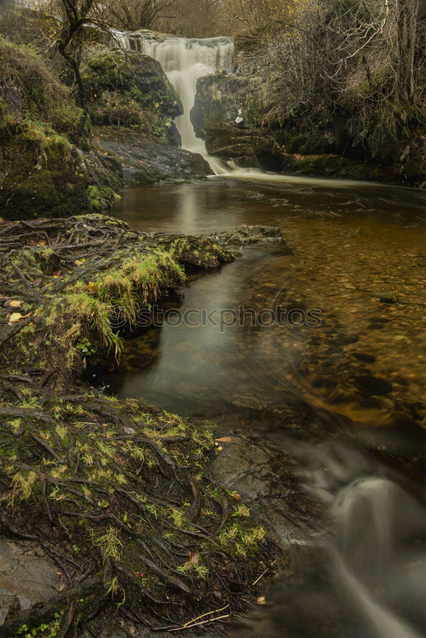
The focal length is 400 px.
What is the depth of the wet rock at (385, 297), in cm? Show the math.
Edge pixels: (371, 295), (396, 298)
Physical size ~ 32.6 cm
Apparent size = sqrt((396 - 371)**2 + (298 - 295)**2) = 25 px
Depth = focal length * physical size / apparent size = 400 * 32.6 / 25 = 521.6 cm
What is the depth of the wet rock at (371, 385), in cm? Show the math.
Edge pixels: (355, 379), (392, 391)
Physical size ~ 34.4 cm
Apparent size = sqrt((392 - 355)**2 + (391 - 379)**2) = 39 px
Depth = focal length * physical size / apparent size = 400 * 34.4 / 39 = 352.8 cm
